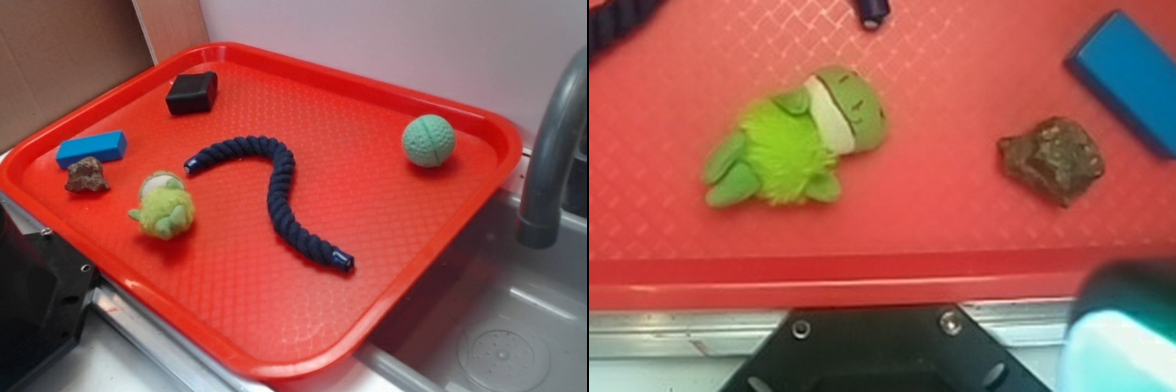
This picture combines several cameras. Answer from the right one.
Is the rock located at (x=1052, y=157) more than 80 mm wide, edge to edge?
No.
